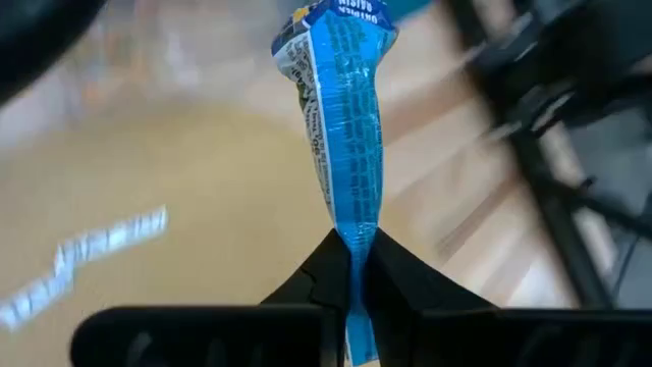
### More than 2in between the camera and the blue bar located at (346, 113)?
Yes.

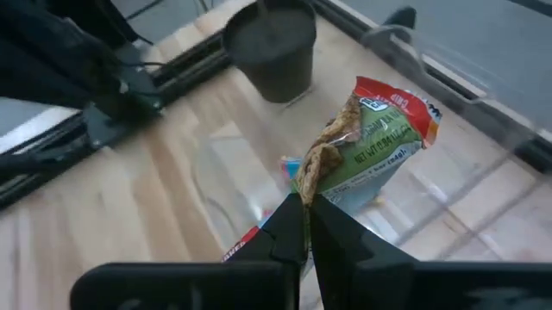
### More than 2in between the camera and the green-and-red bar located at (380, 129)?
Yes.

